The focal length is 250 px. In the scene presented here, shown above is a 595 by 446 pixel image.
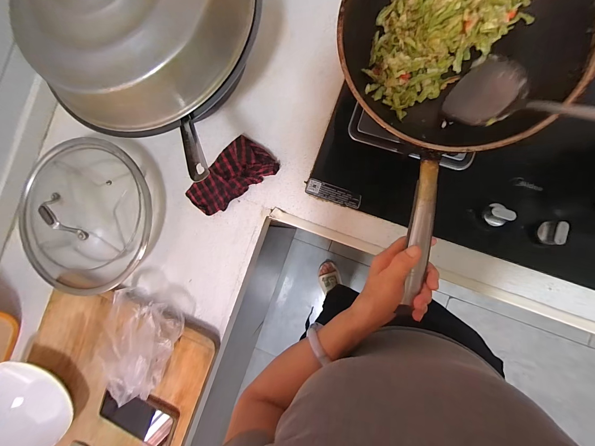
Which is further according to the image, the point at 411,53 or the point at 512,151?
the point at 512,151

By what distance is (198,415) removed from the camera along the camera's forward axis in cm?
53.7

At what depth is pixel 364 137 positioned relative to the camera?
49.8cm

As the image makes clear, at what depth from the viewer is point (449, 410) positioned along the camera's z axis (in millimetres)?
204

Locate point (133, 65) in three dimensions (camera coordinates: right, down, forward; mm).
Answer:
(-215, -207, 333)

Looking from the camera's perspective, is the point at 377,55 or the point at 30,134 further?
the point at 30,134

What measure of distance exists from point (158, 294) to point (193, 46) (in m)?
0.463

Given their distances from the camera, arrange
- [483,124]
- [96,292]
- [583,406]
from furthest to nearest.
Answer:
[583,406] → [96,292] → [483,124]

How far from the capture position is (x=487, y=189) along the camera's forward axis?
48.2cm

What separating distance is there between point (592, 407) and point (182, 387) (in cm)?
168.6

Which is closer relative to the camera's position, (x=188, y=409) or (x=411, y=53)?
(x=411, y=53)

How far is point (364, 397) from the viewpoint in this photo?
23.1 cm

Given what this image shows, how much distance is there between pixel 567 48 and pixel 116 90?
1.974 feet

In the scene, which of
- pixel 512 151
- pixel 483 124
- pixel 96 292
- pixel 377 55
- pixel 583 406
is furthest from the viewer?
pixel 583 406

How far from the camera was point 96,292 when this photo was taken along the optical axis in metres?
0.530

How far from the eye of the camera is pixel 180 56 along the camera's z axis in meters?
0.334

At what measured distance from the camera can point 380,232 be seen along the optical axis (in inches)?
19.39

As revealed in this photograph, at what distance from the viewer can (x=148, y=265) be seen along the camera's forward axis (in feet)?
1.792

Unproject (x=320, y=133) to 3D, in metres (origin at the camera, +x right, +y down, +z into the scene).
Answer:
(0.045, -0.179, 0.511)

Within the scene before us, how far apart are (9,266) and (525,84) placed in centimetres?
111.5

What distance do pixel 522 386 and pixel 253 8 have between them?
1.650 m

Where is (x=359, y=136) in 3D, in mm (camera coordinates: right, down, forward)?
(121, -169, 498)

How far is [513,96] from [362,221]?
283mm
